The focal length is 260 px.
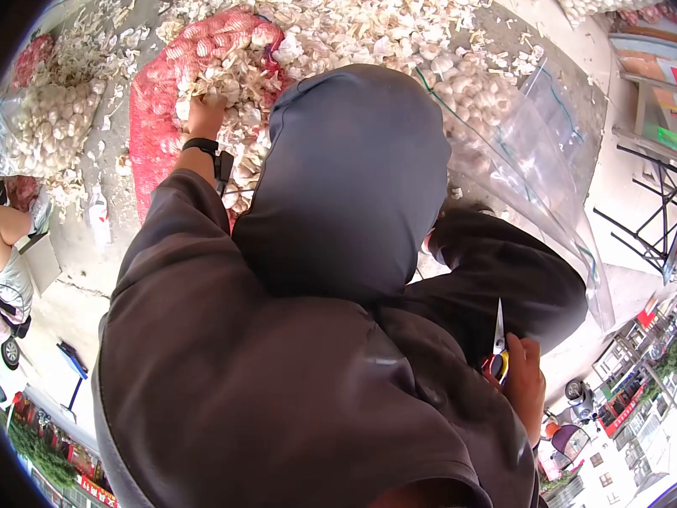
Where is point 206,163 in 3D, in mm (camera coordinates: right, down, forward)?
(-210, -140, 354)

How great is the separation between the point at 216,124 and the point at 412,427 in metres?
0.514

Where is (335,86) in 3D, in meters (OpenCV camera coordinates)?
(-0.005, -0.122, 0.163)

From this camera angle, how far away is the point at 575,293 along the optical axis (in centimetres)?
27.7

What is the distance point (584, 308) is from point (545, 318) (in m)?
0.095

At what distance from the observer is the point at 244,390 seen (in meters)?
0.114

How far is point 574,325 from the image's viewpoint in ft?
0.948

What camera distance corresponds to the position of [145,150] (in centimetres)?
45.1

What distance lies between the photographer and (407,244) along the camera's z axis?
22.7 cm

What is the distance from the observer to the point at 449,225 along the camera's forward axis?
0.652 meters

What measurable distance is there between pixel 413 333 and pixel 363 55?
0.562 m

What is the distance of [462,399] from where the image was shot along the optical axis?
0.196 metres

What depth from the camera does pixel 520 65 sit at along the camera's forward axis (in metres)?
0.472

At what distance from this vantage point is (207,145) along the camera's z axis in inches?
14.29

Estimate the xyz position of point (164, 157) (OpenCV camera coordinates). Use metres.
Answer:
(-0.429, -0.230, 0.498)
